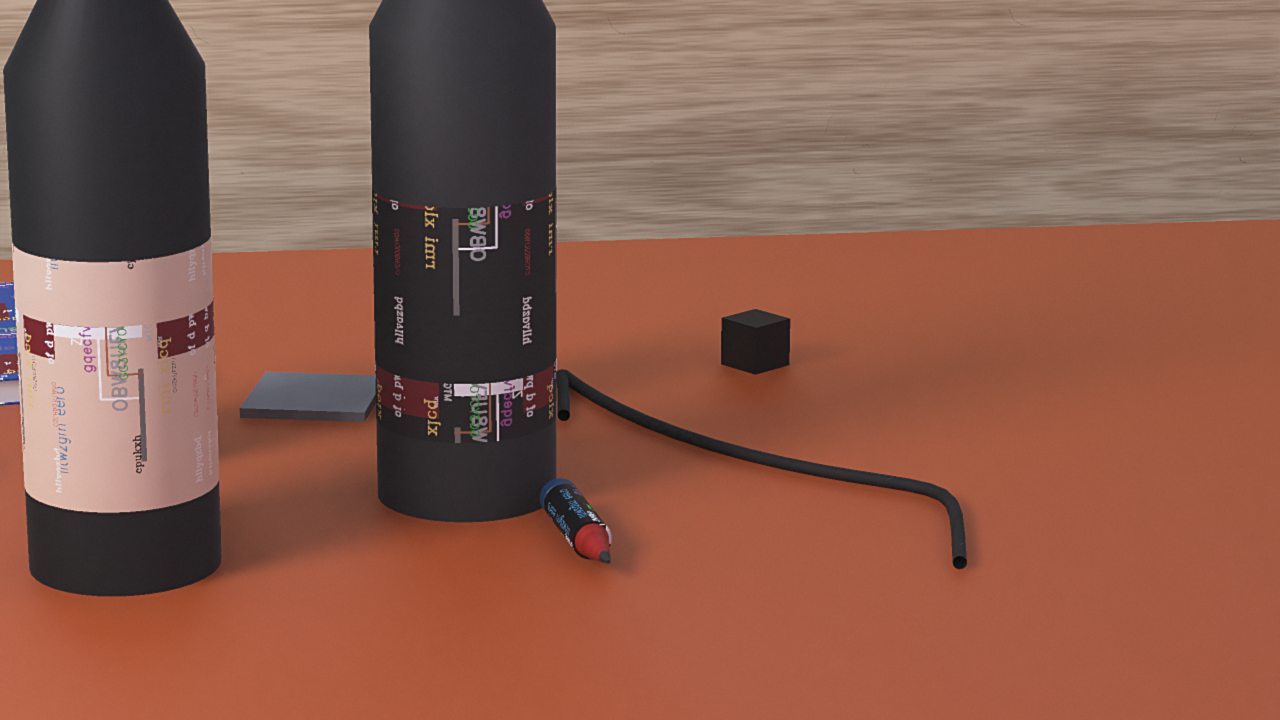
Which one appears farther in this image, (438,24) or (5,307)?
(5,307)

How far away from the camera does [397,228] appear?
58.78 inches

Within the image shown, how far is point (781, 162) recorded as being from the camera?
2.206 metres

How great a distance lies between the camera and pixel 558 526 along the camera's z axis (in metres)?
1.495

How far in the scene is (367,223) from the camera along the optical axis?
85.62 inches

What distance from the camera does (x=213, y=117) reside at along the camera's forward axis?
2.138 meters

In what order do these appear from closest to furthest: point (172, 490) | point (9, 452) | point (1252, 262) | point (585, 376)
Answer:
point (172, 490)
point (9, 452)
point (585, 376)
point (1252, 262)

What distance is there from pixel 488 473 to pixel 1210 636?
1.158 ft

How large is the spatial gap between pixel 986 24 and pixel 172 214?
3.083 feet

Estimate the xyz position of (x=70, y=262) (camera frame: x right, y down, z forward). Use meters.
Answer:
(-0.248, -0.042, 1.382)

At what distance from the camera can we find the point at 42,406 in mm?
1411

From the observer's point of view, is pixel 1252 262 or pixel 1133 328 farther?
pixel 1252 262

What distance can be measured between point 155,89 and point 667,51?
84.0 centimetres

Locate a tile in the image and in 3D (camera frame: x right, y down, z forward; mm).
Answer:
[311, 397], at (-175, 20, 1695)

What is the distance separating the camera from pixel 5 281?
1.935 m

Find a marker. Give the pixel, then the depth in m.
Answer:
[576,520], 1.476 m

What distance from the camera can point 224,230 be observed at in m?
2.161

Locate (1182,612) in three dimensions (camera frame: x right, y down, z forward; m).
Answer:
(0.241, 0.112, 1.415)

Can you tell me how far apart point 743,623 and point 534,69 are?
10.99 inches
